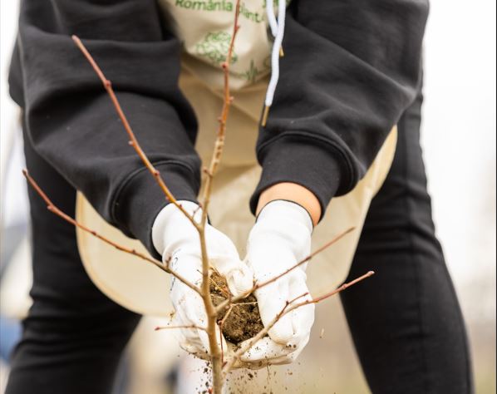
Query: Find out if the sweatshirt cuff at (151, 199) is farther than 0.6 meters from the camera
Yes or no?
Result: Yes.
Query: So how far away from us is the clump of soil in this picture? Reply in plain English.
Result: The camera's distance to the clump of soil comes out to 1.29 meters.
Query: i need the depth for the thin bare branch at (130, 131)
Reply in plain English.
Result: The thin bare branch at (130, 131) lies at roughly 1.14 meters from the camera.
